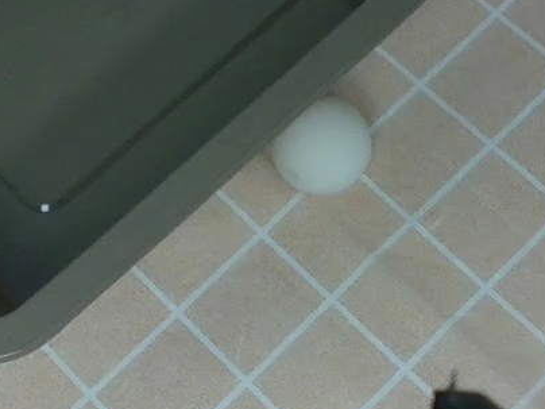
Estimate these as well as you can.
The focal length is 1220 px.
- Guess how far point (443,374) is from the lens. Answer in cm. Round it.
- Along the camera's viewing axis, point (443,374) is 49 centimeters out.
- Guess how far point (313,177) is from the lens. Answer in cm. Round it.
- Along the camera's viewing axis, point (313,177) is 48 centimeters out.
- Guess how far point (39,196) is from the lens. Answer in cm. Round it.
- Along the camera's viewing axis, point (39,196) is 49 centimeters out.
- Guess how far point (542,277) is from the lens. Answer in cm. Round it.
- Along the camera's viewing axis, point (542,277) is 50 centimeters out.
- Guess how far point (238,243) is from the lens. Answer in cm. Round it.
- Along the camera's viewing axis, point (238,243) is 50 centimeters out.
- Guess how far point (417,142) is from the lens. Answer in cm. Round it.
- Along the camera's viewing axis, point (417,142) is 52 centimeters out.
